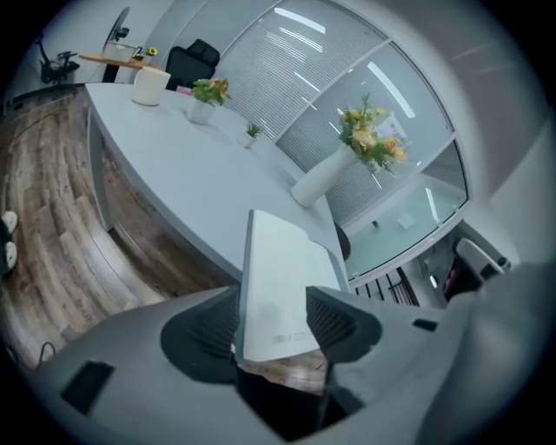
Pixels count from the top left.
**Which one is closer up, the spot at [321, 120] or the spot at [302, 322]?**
The spot at [302, 322]

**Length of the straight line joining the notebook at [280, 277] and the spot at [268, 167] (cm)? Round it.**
39 centimeters

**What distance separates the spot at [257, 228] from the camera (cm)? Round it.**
20 centimeters

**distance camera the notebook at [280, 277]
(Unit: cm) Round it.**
16 centimeters

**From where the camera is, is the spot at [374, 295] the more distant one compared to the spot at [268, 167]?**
Yep

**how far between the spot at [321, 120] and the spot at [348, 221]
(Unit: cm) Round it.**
101 centimeters

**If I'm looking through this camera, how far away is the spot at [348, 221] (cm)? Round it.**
128 centimeters

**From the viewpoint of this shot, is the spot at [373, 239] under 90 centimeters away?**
Nope

